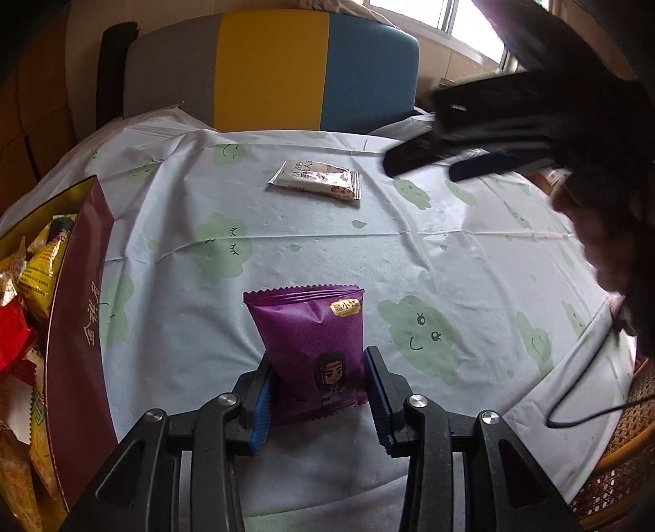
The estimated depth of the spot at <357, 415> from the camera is 0.11 metres.
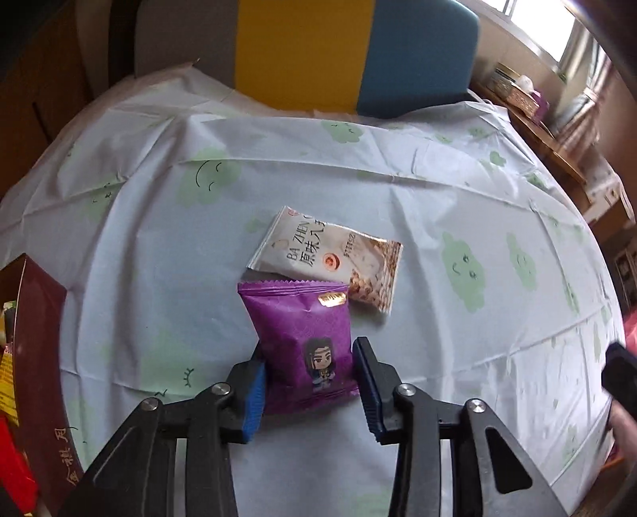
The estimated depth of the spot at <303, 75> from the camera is 0.53 metres.
